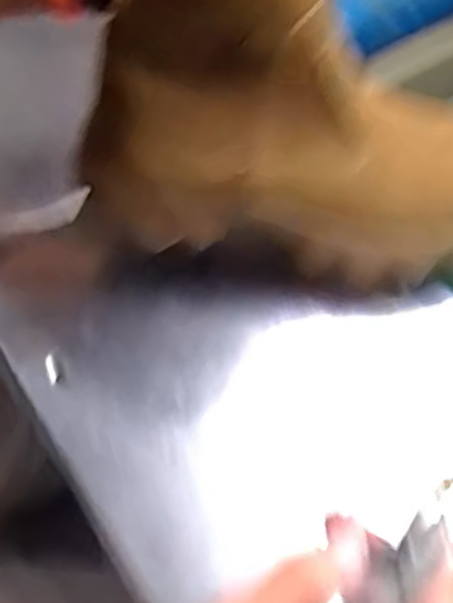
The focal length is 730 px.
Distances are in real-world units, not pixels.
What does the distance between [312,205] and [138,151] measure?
0.098 m

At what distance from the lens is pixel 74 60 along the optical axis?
0.526 metres

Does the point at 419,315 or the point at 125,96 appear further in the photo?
the point at 419,315

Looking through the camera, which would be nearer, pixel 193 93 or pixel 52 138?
pixel 193 93

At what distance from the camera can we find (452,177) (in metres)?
0.415

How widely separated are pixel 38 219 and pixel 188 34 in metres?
0.203

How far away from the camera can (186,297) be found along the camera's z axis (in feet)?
1.548

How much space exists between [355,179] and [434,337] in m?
0.120

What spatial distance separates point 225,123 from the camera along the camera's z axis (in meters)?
0.369

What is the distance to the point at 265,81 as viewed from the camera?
351 millimetres

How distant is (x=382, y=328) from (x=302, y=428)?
7.9cm

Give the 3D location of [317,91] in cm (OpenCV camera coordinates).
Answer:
(4.6, -10.7, 36.0)

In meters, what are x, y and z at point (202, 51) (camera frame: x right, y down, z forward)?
(-0.012, -0.123, 0.350)

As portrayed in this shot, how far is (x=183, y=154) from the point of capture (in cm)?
38.4

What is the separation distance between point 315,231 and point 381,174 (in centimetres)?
4.8

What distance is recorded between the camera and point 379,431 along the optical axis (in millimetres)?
457

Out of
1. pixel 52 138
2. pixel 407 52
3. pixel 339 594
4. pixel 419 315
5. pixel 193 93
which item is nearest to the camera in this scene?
pixel 339 594

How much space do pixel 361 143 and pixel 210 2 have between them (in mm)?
108

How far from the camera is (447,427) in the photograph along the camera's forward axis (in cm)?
44.3

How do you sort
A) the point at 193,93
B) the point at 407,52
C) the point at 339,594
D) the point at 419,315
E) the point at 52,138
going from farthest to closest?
the point at 407,52 > the point at 52,138 > the point at 419,315 > the point at 193,93 > the point at 339,594

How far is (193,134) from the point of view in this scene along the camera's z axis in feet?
1.236

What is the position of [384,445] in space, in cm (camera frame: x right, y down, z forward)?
(9.6, 8.4, 45.5)

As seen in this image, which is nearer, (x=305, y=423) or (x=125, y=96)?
(x=125, y=96)
